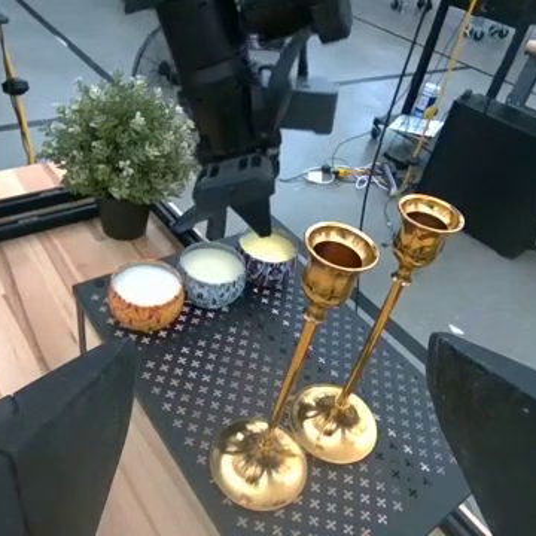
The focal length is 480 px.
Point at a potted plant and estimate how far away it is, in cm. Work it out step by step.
Position in the image: (119, 134)
Edges: (69, 105), (171, 196)
Size in the image = √((171 − 69)² + (196 − 105)²) = 137 px
Actual size ≈ 16.2 cm
Distance from the camera = focal length × actual size / size in the image = 480 × 16.2 / 137 = 56.8 cm
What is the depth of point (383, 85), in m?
3.92
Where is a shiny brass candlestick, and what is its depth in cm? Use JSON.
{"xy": [259, 460], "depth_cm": 31.9}
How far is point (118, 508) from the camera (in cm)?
42.6
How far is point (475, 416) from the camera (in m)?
0.09
